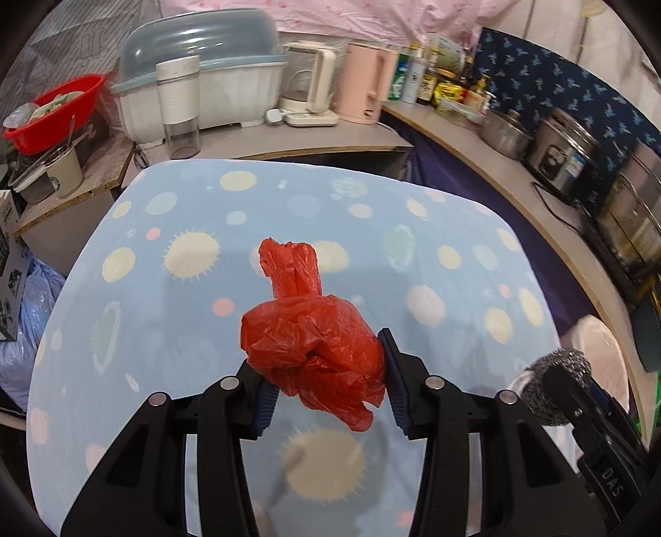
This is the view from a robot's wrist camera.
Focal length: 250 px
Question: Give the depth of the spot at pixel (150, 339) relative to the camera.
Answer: Looks like 17.7 cm.

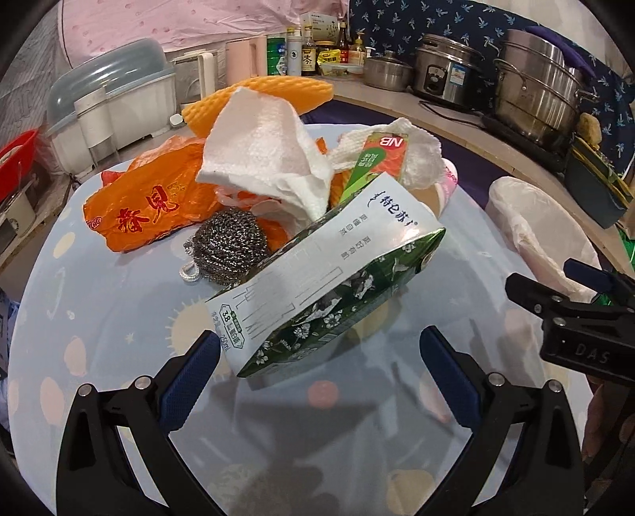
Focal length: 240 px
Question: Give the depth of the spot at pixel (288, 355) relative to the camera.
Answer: Looks like 10.8 cm.

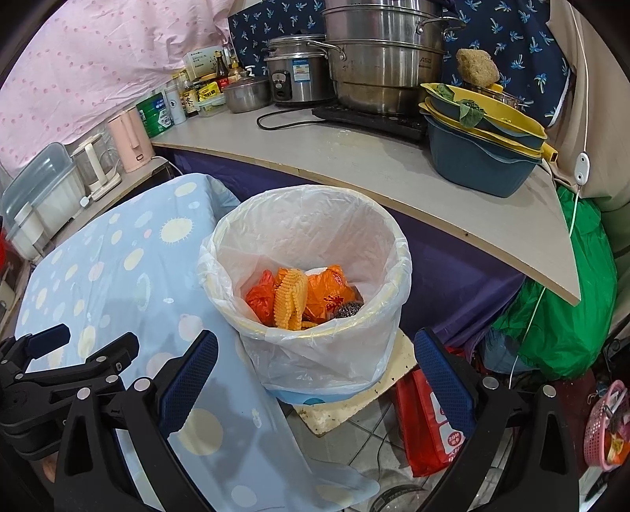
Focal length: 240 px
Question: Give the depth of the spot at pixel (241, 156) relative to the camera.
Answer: Looks like 45.6 cm.

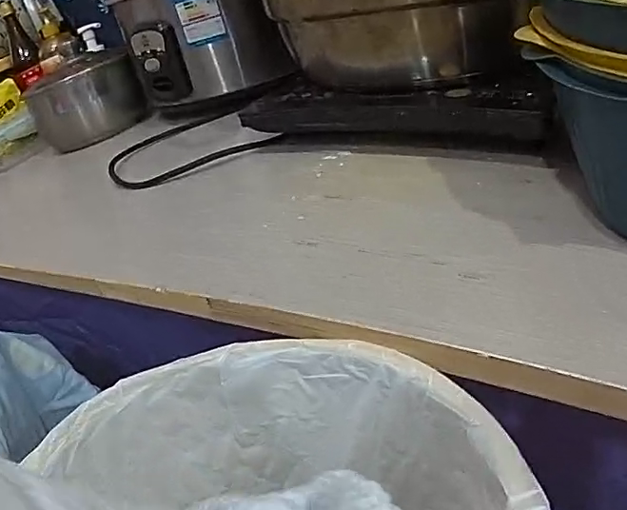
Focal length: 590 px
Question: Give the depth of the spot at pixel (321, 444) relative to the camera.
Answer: Looks like 31.6 cm.

